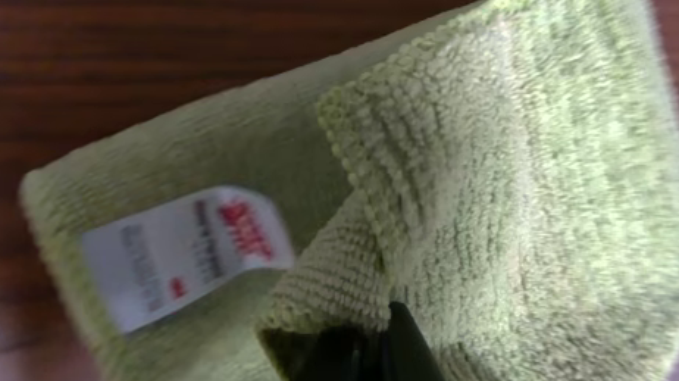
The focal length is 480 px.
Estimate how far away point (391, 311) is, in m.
0.09
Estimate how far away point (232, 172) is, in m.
0.10
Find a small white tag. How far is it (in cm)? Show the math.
Position in the image: (174, 250)
Edge pixels: (168, 202), (205, 294)
Span in the image = √((205 − 168)² + (294 − 202)²) = 99 px
True span ≈ 1.8 cm
Depth = focal length × true span / span in the image = 480 × 1.8 / 99 = 8.7 cm
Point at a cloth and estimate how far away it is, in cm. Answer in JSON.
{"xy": [468, 156], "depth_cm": 11.2}
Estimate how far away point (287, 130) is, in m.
0.10
